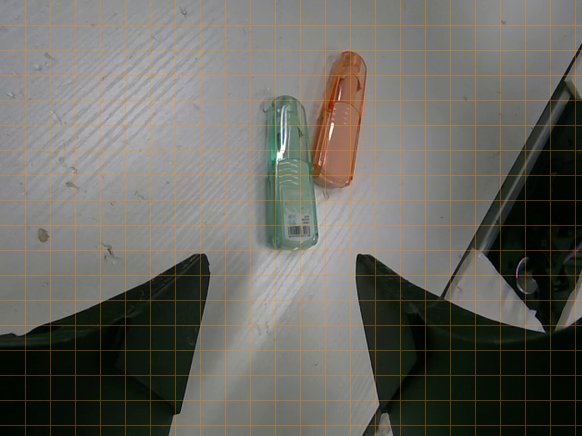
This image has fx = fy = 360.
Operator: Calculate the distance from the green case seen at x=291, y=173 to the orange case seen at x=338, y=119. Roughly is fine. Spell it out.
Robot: Five centimetres
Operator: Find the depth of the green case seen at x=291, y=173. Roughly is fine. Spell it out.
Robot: Nineteen centimetres
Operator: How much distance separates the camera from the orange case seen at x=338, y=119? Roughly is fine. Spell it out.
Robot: Twenty-one centimetres
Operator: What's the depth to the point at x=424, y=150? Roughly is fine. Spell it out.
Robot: Twenty-five centimetres
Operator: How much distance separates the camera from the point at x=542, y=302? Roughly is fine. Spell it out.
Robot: Thirty centimetres
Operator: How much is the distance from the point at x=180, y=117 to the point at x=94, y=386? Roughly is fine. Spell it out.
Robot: Fourteen centimetres
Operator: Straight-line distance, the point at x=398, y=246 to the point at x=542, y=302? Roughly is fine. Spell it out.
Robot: Sixteen centimetres
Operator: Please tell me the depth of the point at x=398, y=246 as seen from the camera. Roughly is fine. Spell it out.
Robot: Twenty-four centimetres
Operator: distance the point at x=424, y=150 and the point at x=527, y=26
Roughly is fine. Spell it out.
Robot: Eighteen centimetres
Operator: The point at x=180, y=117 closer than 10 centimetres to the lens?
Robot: No
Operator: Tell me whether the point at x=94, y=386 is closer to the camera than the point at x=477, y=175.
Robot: Yes
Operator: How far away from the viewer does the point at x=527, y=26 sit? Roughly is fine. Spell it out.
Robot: Thirty-one centimetres
